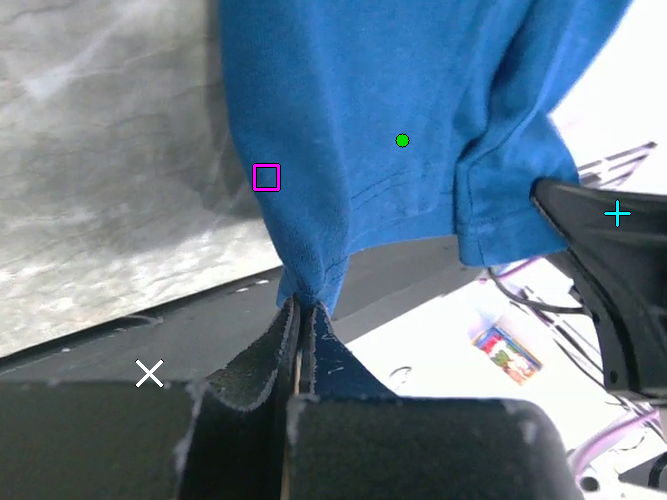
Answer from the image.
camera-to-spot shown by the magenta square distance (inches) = 5.4
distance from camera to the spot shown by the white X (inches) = 7.7
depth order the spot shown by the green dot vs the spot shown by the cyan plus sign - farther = spot shown by the cyan plus sign
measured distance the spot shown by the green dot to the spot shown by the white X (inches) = 6.1
